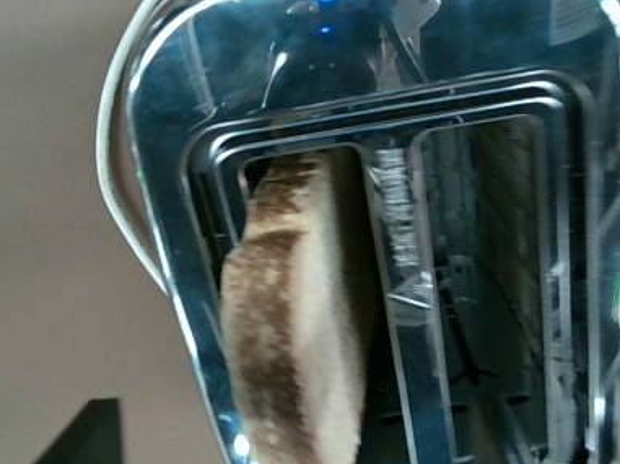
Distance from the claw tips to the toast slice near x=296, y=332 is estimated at 21 mm.
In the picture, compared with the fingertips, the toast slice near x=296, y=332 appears higher.
